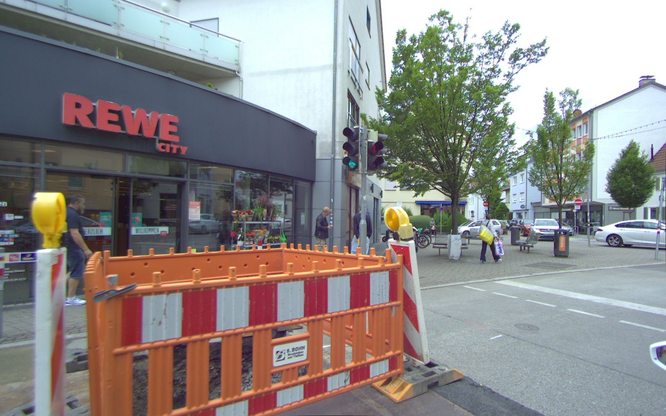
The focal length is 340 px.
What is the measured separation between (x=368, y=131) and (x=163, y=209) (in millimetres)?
10292

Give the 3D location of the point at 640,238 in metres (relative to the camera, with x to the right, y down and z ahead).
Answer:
(15.56, 1.38, 17.40)

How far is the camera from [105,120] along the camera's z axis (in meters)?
6.51

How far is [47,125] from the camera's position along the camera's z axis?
6065 millimetres

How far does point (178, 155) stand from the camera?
778 centimetres

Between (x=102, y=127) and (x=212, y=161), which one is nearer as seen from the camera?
(x=102, y=127)

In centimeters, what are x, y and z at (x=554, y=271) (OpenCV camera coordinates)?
(572, 153, 893)

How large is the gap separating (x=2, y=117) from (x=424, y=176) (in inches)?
386

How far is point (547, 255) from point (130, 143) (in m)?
13.6

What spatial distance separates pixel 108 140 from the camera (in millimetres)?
6702

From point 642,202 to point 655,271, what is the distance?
29.6 meters

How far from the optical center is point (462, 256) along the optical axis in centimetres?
1215

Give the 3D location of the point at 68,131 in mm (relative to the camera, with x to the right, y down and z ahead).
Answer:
(-4909, -1401, 6268)

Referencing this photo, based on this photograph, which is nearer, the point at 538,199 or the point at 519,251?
the point at 519,251

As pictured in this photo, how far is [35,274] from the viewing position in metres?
6.03

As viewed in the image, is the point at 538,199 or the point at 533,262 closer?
the point at 533,262

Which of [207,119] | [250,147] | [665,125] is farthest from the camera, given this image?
[665,125]

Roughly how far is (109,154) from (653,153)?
4284cm

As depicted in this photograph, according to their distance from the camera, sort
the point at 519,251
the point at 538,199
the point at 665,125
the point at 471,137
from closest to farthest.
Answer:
the point at 471,137
the point at 519,251
the point at 665,125
the point at 538,199

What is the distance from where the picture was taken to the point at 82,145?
257 inches

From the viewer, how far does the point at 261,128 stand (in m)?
9.71

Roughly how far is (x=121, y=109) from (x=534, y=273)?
10183 mm

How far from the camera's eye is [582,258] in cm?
1185
